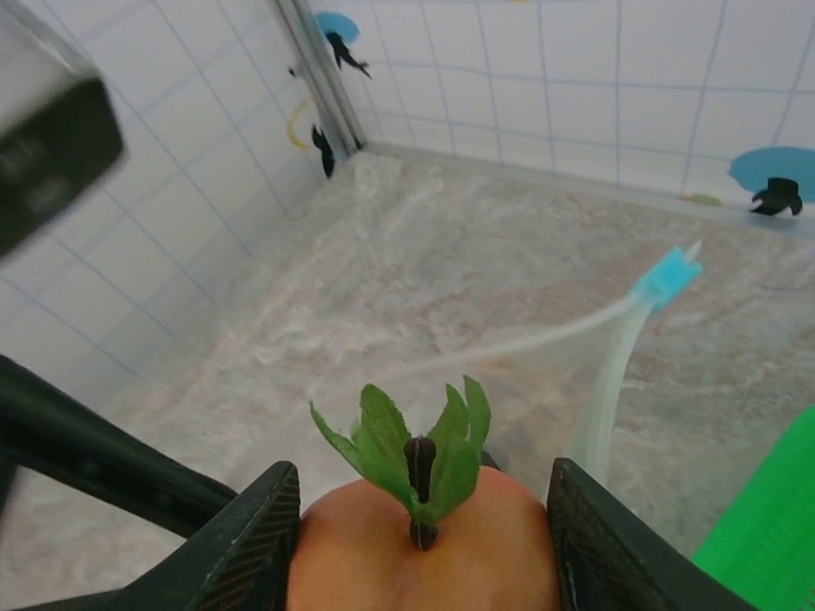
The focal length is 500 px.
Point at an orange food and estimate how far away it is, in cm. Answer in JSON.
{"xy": [490, 559], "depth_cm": 8.8}
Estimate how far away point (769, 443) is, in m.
0.345
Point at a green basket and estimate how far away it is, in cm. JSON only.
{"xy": [759, 547], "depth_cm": 24.6}
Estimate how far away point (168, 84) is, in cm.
56.8
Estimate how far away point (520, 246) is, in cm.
53.2
